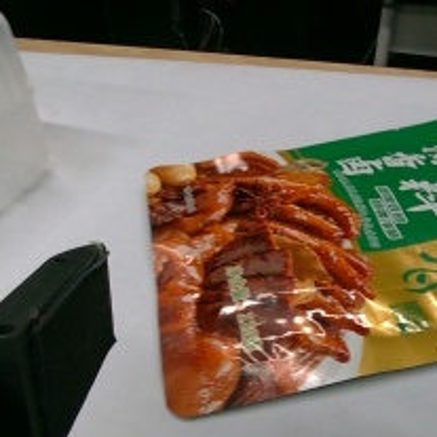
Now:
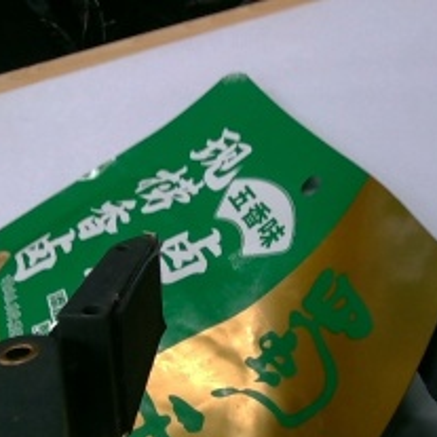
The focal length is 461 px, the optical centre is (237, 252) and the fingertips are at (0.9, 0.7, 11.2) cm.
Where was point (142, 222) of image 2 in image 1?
[434, 169]
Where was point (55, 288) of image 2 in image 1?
[380, 184]
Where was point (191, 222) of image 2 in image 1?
out of view
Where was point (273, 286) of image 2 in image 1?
out of view
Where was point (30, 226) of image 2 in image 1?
[338, 149]
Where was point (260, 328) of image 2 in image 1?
out of view
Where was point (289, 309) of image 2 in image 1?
out of view
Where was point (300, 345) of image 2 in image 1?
out of view
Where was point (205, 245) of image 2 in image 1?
out of view
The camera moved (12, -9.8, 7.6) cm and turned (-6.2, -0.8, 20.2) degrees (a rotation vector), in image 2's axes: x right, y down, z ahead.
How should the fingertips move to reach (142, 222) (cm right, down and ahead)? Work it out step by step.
Same point in image 1: (434, 169)
Lens distortion: small
Corrected for the turn = (434, 169) rotated by (6.2, 0.8, -20.2) degrees = (397, 49)
Parallax in x = 397 - 142 = 255 px
Pixels from centre = 397 - 237 = 160 px
Depth = (focal length × move right - pixels from centre × move ahead) / parallax = (461 × 12 - 160 × 7.6) / 255 = (5532 - 1216) / 255 = 4316 / 255 = 16.9 cm
Right of the camera = (x - centre x) × depth / focal length = (142 - 237) × 16.9 / 461 = -3.5 cm
Down from the camera = (y - centre y) × depth / focal length = (222 - 252) × 16.9 / 461 = -1.1 cm
Offset = (right, down, depth) - fingertips = (-3.5, -1.1, 16.9) - (0.9, 0.7, 11.2) = (-4.4, -1.8, 5.7) cm
Between the fingers? no
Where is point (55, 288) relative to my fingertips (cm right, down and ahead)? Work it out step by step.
Same point in image 1: (380, 184)
Lens distortion: small
Corrected for the turn = (380, 184) rotated by (6.2, 0.8, -20.2) degrees = (349, 84)
Parallax in x = 349 - 55 = 294 px
Pixels from centre = 349 - 237 = 112 px
Depth = (focal length × move right - pixels from centre × move ahead) / parallax = (461 × 12 - 112 × 7.6) / 294 = (5532 - 851.2) / 294 = 4680.8 / 294 = 15.9 cm
Right of the camera = (x - centre x) × depth / focal length = (55 - 237) × 15.9 / 461 = -6.3 cm
Down from the camera = (y - centre y) × depth / focal length = (288 - 252) × 15.9 / 461 = 1.2 cm
Offset = (right, down, depth) - fingertips = (-6.3, 1.2, 15.9) - (0.9, 0.7, 11.2) = (-7.2, 0.5, 4.7) cm
Between the fingers? no
